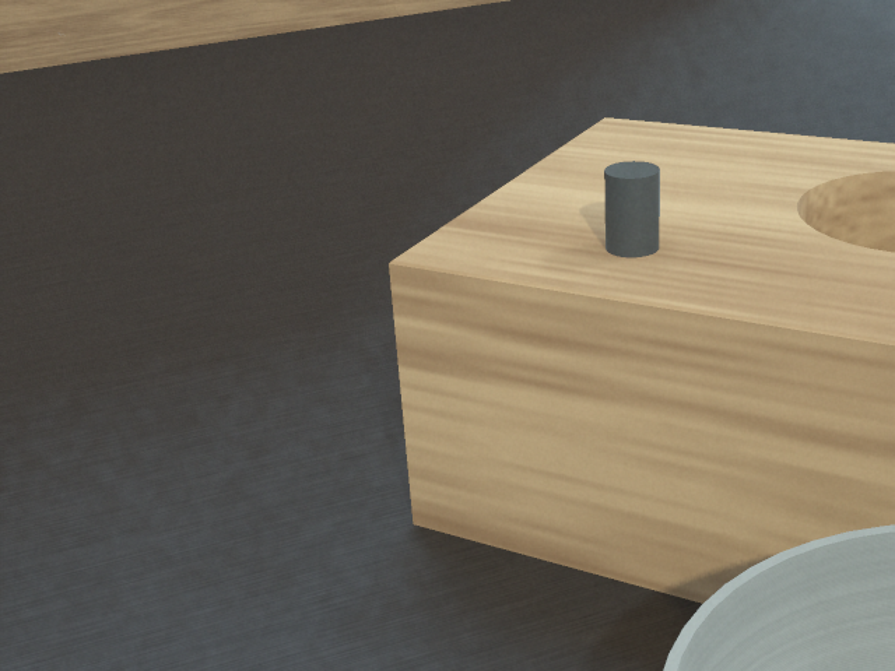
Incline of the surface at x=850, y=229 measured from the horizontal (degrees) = 90
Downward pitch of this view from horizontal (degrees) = 25
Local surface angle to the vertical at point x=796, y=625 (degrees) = 11
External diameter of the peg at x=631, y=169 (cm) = 1
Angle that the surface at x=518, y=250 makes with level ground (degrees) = 0
